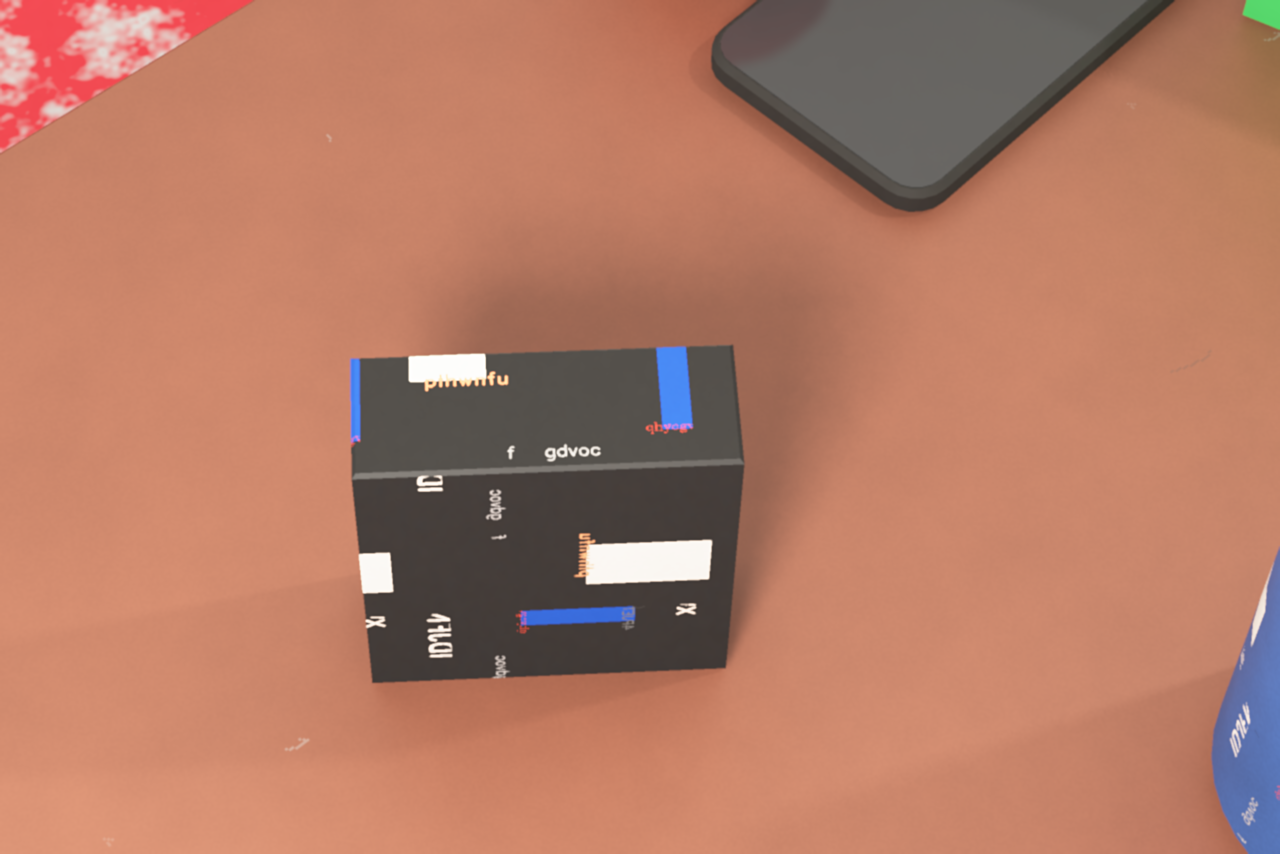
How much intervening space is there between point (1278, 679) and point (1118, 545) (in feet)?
0.307

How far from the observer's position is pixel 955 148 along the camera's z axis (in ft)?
2.357

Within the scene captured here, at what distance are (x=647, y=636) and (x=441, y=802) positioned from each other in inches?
2.14

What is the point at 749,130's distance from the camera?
0.731 meters

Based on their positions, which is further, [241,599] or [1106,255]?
[1106,255]

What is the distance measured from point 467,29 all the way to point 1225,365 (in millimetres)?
200

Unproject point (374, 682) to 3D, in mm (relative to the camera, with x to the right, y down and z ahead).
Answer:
(-56, 54, 643)

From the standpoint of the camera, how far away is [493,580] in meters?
0.612

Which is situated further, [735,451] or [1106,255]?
[1106,255]

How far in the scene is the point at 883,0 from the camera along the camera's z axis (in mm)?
744

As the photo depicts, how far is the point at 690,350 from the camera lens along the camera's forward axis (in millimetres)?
596

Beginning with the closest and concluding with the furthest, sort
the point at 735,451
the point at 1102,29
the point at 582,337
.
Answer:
the point at 735,451, the point at 582,337, the point at 1102,29

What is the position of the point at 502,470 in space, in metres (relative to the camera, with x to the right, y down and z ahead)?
(-0.026, 0.008, 0.580)

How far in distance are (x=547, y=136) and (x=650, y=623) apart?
14.9 centimetres

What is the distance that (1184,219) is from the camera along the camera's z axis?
718 millimetres

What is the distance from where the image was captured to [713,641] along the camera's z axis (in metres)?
0.637

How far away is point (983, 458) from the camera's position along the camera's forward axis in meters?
0.679
